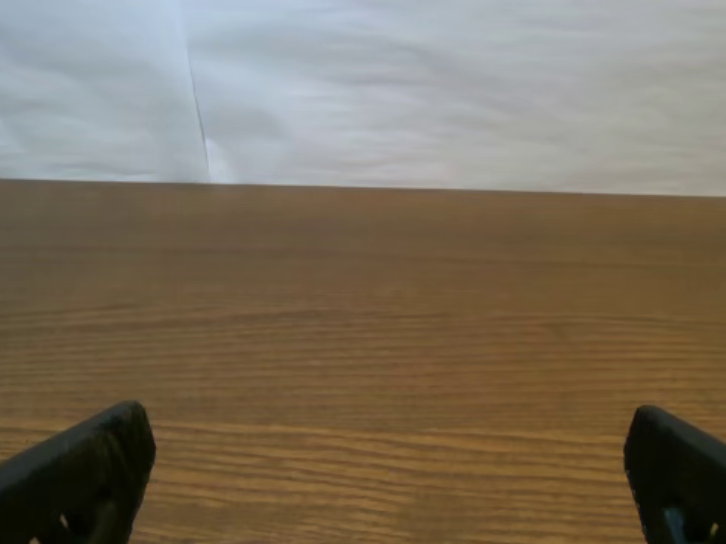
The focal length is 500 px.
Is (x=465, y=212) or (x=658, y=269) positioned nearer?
(x=658, y=269)

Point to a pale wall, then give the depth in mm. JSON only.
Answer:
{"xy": [511, 91], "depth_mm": 559}

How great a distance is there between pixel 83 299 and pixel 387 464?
0.305 meters

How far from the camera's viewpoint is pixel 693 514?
7.6 cm

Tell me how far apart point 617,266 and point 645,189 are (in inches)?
7.93

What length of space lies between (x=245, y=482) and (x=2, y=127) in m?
0.598

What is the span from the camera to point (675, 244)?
51.4 cm

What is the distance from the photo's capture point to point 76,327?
0.404 m

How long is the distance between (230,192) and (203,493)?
0.419 meters

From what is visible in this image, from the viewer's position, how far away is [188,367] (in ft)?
1.189

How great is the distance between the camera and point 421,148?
1.989ft

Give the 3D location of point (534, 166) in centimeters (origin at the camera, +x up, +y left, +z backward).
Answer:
(13.1, -21.4, -60.8)

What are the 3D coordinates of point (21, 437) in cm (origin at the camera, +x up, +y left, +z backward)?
(-10.2, 21.0, -31.2)

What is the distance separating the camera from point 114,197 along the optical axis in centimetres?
61.7

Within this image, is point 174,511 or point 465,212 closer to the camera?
point 174,511

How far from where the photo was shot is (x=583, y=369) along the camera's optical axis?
0.357m

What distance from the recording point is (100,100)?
0.604 m

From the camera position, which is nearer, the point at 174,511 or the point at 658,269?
the point at 174,511
